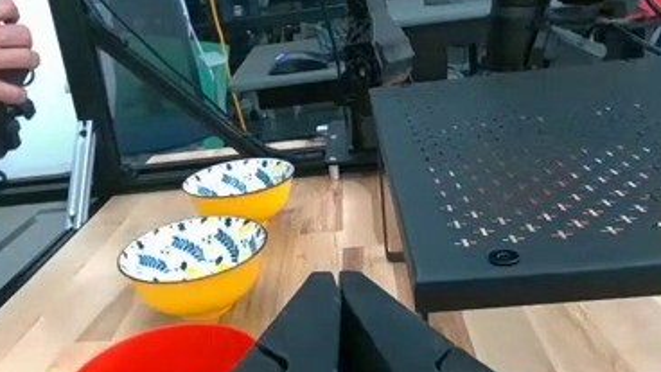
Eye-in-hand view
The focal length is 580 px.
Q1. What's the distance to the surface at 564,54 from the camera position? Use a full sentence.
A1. Along the camera's viewing axis, the surface at 564,54 is 0.60 meters out.

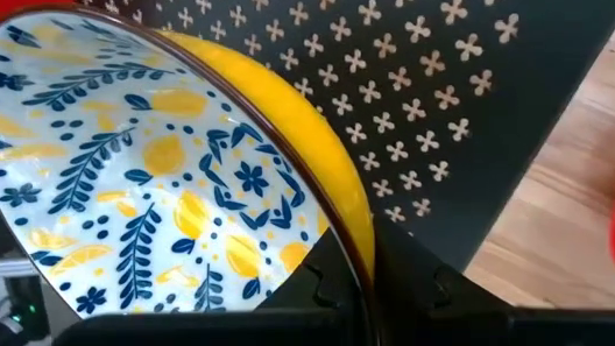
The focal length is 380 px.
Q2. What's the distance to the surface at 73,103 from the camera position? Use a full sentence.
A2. Along the camera's viewing axis, the surface at 73,103 is 0.13 meters out.

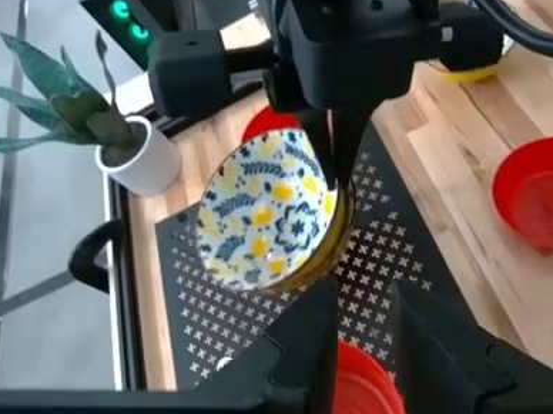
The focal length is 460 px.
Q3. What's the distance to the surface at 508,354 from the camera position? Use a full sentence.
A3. Along the camera's viewing axis, the surface at 508,354 is 0.07 meters out.

